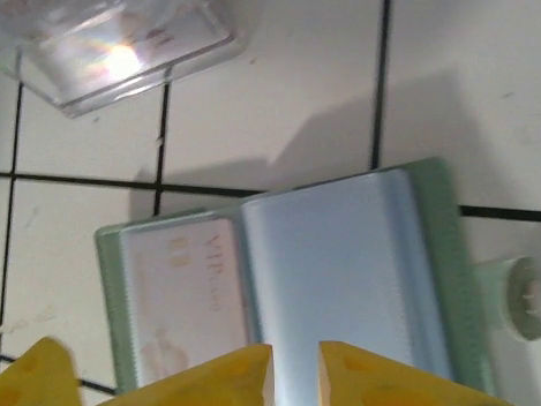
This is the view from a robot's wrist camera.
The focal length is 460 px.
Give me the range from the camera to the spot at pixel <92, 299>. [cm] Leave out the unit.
22.8
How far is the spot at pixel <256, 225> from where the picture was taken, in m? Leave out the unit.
0.182
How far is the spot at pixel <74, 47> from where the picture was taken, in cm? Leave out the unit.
20.0
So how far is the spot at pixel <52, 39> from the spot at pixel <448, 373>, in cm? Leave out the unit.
20.5
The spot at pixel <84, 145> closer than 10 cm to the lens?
no
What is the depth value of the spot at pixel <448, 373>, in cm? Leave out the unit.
15.0
